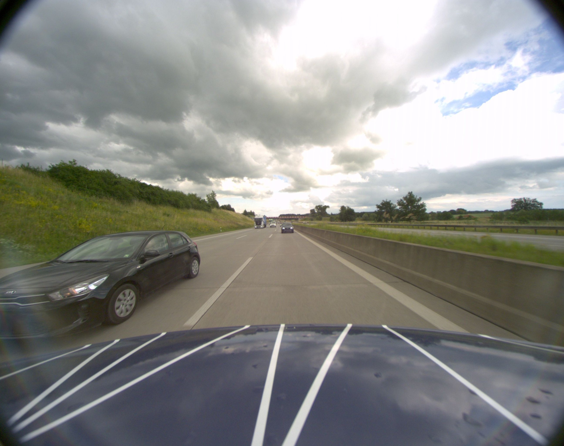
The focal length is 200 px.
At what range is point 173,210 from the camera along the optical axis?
43.1 metres

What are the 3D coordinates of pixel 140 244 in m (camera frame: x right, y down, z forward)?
(-3.12, 0.42, 4.34)

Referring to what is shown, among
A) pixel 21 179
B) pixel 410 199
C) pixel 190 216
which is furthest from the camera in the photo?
pixel 410 199

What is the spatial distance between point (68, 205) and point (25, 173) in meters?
8.21

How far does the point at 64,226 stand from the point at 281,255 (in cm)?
1961

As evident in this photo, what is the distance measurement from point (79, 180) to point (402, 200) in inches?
2644

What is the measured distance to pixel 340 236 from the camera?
10788mm

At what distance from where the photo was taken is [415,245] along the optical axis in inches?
212

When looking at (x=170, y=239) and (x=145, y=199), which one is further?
(x=145, y=199)

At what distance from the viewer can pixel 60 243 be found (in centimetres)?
1458

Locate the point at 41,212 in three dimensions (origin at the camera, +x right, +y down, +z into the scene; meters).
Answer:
(-19.96, -1.02, 16.38)

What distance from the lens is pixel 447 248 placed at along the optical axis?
5490 millimetres

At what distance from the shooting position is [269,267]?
745cm

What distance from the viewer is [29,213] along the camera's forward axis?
635 inches

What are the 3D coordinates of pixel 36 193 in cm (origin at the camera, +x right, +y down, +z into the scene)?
(-2427, -311, 1952)

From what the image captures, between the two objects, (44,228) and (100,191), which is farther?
(100,191)

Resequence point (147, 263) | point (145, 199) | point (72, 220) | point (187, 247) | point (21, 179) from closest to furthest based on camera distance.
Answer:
point (147, 263) < point (187, 247) < point (72, 220) < point (21, 179) < point (145, 199)

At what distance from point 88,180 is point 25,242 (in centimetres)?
1920

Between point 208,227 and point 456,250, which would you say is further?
point 208,227

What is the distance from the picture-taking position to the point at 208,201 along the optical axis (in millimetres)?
78895

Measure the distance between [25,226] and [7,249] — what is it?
4.00m

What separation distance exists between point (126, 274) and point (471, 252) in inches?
282

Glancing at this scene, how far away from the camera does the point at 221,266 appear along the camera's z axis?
7.99m
